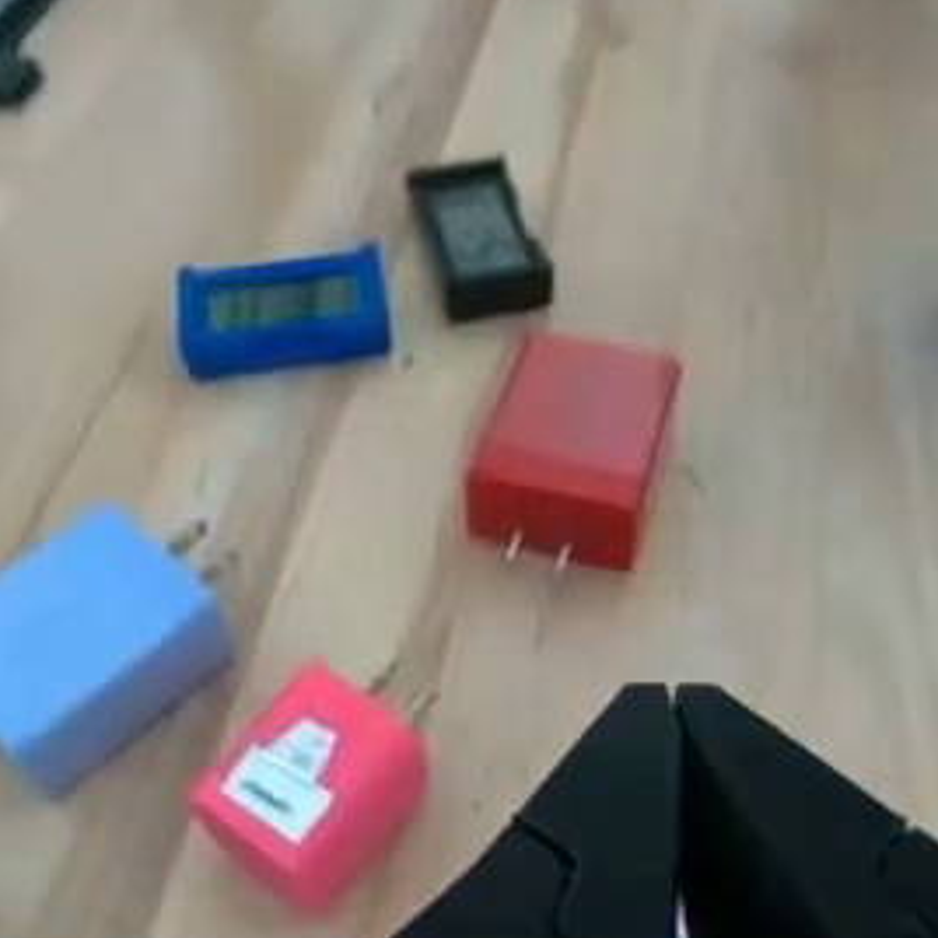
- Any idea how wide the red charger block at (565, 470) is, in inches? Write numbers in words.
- two inches
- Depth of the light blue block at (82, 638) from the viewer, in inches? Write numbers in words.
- ten inches
